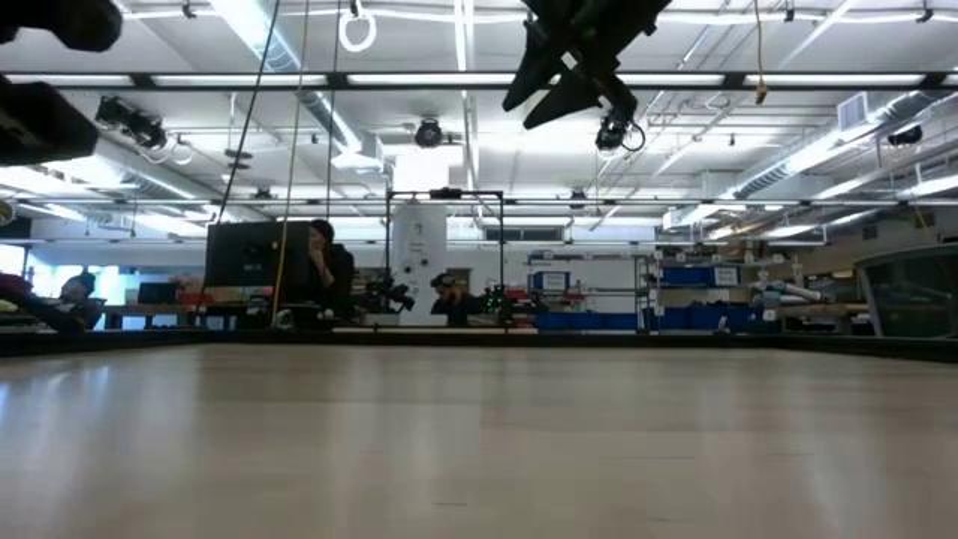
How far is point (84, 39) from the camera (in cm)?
26.0
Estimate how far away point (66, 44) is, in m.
0.266
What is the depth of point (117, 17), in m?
0.273
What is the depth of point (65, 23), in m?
0.243
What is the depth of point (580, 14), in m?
0.434
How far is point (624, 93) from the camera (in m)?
0.482
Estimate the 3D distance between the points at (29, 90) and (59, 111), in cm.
1.9
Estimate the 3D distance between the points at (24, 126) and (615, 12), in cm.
42.9
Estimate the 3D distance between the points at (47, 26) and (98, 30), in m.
0.021
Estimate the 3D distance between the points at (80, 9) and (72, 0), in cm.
0.5
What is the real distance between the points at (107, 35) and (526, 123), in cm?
34.7
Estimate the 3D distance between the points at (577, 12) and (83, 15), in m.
0.360
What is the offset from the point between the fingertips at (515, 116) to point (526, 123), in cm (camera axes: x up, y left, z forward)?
-0.4, -1.2, 1.1
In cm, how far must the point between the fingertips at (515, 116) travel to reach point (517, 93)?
3.3
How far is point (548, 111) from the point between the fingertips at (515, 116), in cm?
3.3
